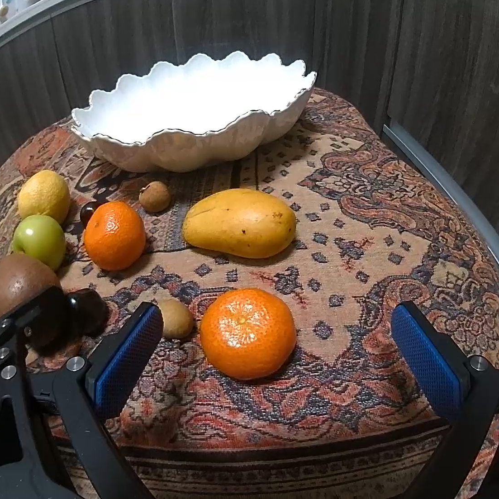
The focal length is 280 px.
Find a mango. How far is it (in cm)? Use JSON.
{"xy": [238, 222], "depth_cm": 16.4}
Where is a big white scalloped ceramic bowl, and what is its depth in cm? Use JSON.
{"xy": [203, 111], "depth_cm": 35.0}
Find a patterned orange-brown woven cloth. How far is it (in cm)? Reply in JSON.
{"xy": [344, 424], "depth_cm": 10.6}
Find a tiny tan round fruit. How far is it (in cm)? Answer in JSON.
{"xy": [155, 197], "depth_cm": 20.7}
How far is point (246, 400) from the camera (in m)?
0.12
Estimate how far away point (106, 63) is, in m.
0.62
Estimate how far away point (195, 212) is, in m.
0.18
